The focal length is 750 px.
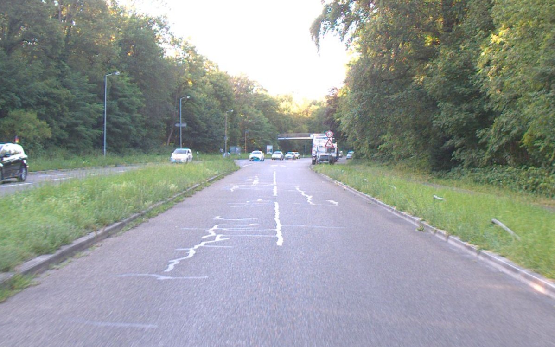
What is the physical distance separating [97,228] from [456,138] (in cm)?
2795

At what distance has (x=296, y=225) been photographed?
15250 millimetres

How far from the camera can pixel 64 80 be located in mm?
73862

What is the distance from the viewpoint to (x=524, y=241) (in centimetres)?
995

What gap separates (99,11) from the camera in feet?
236

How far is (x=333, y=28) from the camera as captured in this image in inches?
1710

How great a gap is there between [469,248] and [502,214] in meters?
1.16

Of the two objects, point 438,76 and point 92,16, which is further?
point 92,16

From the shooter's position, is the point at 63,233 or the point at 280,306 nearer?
the point at 280,306

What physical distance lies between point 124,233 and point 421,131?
36.4 m

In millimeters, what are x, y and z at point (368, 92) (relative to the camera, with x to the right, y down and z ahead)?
(5015, -4251, 41197)

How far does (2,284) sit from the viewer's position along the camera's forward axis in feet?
26.0

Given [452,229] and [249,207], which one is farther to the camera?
[249,207]

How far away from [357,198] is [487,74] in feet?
36.1

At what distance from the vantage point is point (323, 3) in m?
42.9

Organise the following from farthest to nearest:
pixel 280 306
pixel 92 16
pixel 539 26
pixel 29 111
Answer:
pixel 92 16
pixel 29 111
pixel 539 26
pixel 280 306

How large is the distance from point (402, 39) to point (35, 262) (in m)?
31.3

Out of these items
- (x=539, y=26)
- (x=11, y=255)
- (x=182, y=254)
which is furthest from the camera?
(x=539, y=26)

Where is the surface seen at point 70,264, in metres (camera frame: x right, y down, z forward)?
(-2.71, 1.13, 9.85)

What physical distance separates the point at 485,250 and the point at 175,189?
45.5ft

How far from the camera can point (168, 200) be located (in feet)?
63.8

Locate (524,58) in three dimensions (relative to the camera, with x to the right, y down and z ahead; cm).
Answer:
(809, -359, 2441)

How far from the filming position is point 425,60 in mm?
42363
